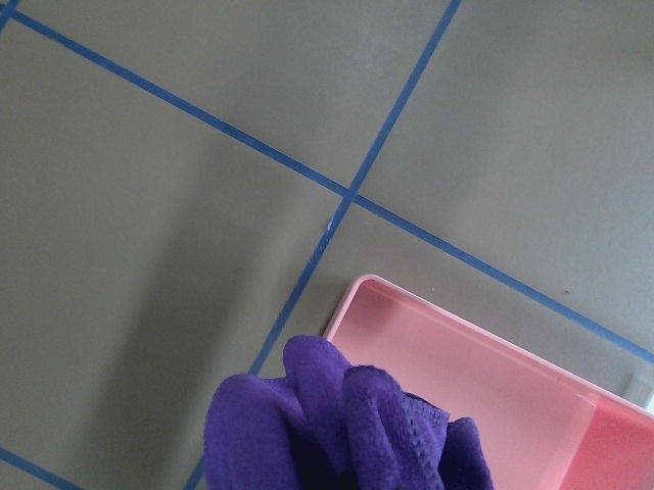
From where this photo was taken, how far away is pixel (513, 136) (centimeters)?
approximately 51.4 centimeters
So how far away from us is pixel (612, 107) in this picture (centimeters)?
approximately 52.3 centimeters
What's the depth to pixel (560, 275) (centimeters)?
approximately 51.4 centimeters
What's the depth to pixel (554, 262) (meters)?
approximately 0.513 meters
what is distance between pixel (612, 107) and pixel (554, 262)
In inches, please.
approximately 7.3 inches
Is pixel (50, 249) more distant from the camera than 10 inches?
yes
